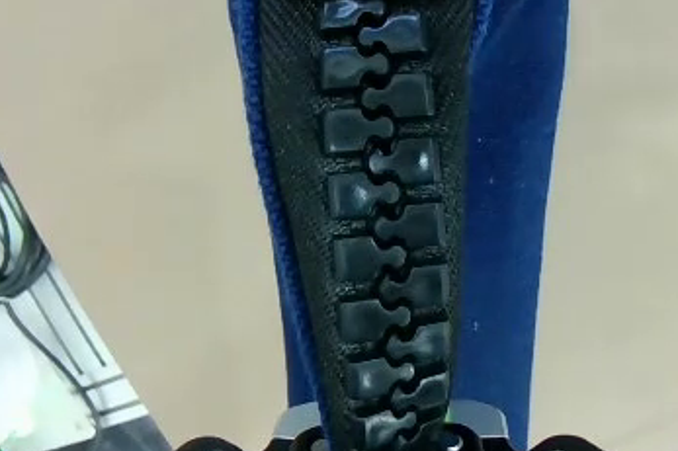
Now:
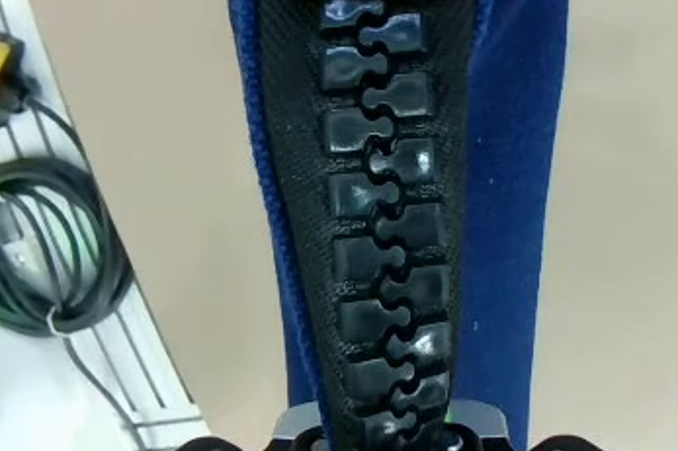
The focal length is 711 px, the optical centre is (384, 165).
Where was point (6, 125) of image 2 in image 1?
out of view
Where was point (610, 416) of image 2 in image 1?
hidden
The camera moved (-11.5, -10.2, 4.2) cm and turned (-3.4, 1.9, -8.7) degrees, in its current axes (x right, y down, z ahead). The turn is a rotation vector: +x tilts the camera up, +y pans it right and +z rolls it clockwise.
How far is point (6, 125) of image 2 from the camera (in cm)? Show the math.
In image 1: out of view, so can't triangulate
Depth by eye ≈ 50.0 cm
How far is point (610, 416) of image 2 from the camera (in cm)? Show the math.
In image 1: hidden, so can't triangulate
Depth by eye ≈ 37.7 cm
